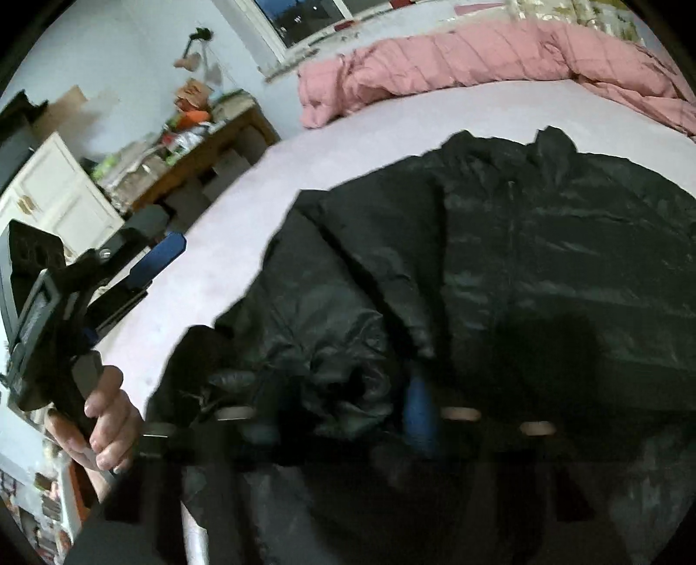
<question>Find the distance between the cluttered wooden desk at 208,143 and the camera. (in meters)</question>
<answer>1.050 meters.</answer>
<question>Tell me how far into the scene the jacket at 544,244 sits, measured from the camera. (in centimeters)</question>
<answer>16.3 centimeters.</answer>
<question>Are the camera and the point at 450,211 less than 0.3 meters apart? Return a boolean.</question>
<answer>True</answer>
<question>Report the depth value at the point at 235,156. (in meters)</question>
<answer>1.408 meters.</answer>
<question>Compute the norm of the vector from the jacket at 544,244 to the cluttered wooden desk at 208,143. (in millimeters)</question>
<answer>1412 millimeters.</answer>
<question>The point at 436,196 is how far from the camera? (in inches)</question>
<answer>8.9 inches.</answer>
